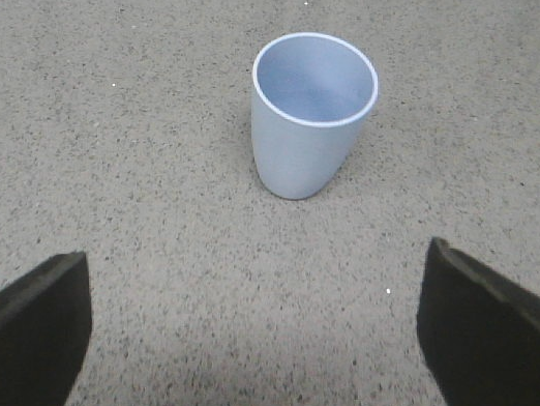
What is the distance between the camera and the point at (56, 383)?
Its depth is about 9.1 cm.
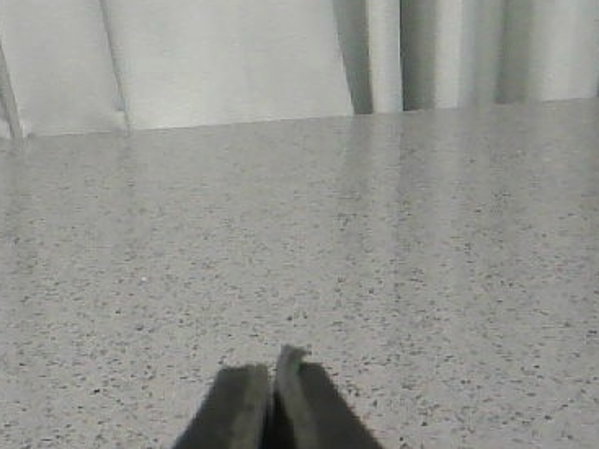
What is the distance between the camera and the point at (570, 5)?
Its depth is about 68.9 cm.
